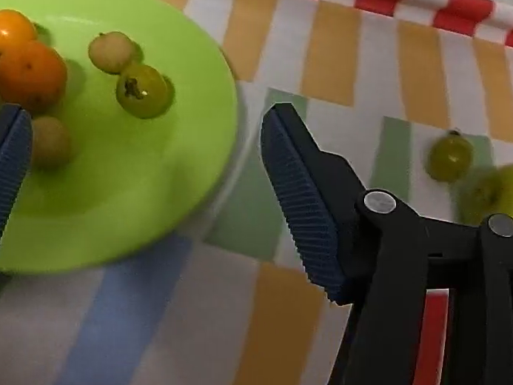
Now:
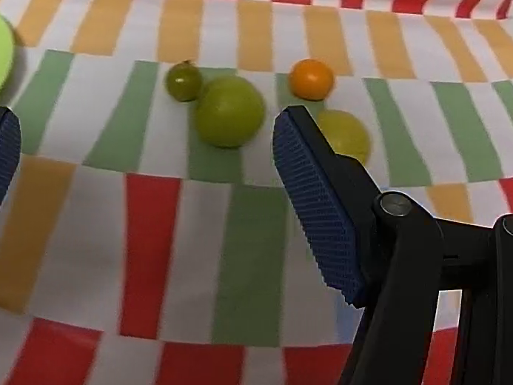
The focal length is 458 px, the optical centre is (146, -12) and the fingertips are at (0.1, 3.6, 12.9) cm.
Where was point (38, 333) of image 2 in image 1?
out of view
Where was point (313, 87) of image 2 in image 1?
out of view
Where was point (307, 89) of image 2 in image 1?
out of view
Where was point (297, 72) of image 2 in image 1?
out of view
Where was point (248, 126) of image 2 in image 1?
out of view
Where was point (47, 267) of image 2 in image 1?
out of view
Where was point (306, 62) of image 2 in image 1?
out of view
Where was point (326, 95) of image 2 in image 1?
out of view
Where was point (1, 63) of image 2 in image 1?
[224, 112]
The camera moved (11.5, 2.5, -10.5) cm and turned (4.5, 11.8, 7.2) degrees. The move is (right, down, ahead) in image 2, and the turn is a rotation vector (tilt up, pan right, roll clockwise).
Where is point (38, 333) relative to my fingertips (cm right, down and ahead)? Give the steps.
Match in image 1: out of view, so can't triangulate
Estimated depth ≈ 18.2 cm
Right of the camera ≈ -5.6 cm
Down from the camera ≈ 17.9 cm
From the fingertips = (right, down, depth) − fingertips = (-5.6, 17.9, 18.2) − (0.1, 3.6, 12.9) = (-5.7, 14.3, 5.3) cm
Between the fingers? no
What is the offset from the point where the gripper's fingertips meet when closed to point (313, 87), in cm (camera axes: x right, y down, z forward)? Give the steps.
Match in image 1: out of view, so can't triangulate
Estimated depth ≈ 32.7 cm
Right of the camera ≈ 12.7 cm
Down from the camera ≈ 7.6 cm
From the fingertips = (right, down, depth) − fingertips = (12.7, 7.6, 32.7) − (0.1, 3.6, 12.9) = (12.6, 4.0, 19.8) cm
Between the fingers? no
